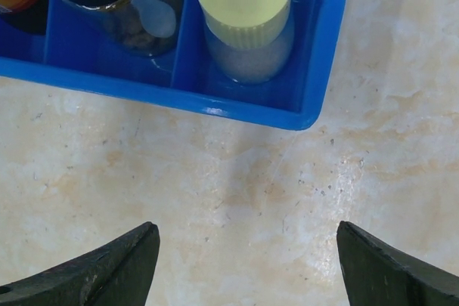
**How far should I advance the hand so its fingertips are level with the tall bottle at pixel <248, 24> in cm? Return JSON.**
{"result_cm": 7}

